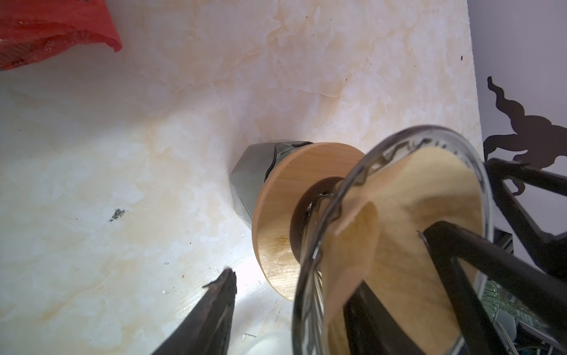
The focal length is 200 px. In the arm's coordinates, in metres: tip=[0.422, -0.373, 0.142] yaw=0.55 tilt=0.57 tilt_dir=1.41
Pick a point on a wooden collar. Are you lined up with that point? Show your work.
Wooden collar: pixel (276, 221)
Spot straight below the gripper: (271, 264)
Gap right in the image ≈ 0.003 m
Gap up in the image ≈ 0.023 m
Image right, in the arm's axes = (cos(yaw), sin(yaw)) = (cos(0.55), sin(0.55)) = (0.853, 0.523)
Image up, in the arm's axes = (-sin(yaw), cos(yaw)) = (-0.523, 0.853)
Move = gap right · image right + gap up · image up = 0.003 · (0.853, 0.523) + 0.023 · (-0.523, 0.853) = (-0.009, 0.021) m
Target = tip + move = (0.422, -0.373) + (-0.009, 0.021) = (0.413, -0.352) m
Length of the move = √((-0.009)² + 0.021²) = 0.023 m
Lined up (within 0.02 m)? 0.023 ≥ 0.02, so no
